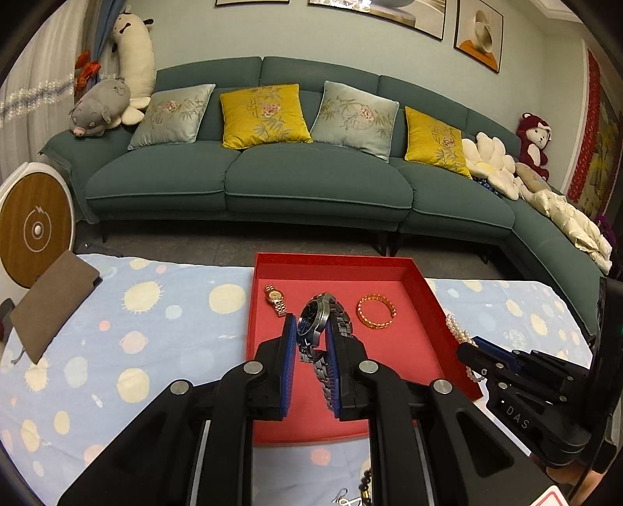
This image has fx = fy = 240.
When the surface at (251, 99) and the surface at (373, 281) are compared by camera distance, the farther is the surface at (251, 99).
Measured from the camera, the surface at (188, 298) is thirty centimetres away.
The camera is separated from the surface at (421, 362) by twenty-seven centimetres.
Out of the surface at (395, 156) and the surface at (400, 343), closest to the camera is the surface at (400, 343).
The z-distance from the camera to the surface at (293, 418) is twenty-one centimetres.
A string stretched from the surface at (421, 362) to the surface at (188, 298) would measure thirty-three centimetres.
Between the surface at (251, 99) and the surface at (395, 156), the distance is eighty-two centimetres.
